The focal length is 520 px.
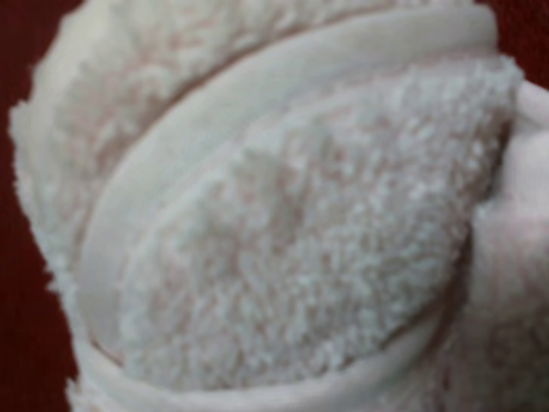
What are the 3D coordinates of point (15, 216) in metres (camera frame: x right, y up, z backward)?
(-0.097, -0.004, -0.197)

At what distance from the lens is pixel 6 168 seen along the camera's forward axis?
195 millimetres

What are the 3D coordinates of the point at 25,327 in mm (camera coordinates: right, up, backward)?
(-96, -46, -201)

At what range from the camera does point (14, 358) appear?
204 mm

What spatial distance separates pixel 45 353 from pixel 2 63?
10.8 centimetres

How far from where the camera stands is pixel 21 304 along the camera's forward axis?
0.200m

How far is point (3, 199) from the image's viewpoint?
0.648 feet

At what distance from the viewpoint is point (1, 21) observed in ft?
0.619

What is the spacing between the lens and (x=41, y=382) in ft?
0.665

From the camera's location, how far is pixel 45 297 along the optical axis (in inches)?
7.76

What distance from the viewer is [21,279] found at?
19.9 centimetres

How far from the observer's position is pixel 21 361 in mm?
204

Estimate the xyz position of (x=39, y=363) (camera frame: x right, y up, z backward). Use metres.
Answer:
(-0.091, -0.060, -0.202)
